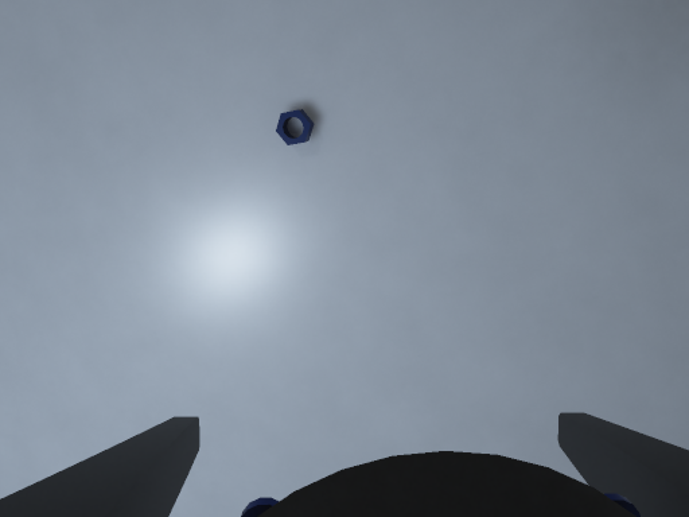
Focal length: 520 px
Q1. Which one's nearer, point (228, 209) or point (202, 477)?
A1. point (228, 209)

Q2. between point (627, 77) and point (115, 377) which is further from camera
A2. Point (115, 377) is farther.

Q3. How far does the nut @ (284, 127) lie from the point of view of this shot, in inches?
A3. The depth is 12.4 inches.

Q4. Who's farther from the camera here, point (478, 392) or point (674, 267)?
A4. Point (478, 392).

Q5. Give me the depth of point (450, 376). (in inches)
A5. 13.9 inches from the camera.

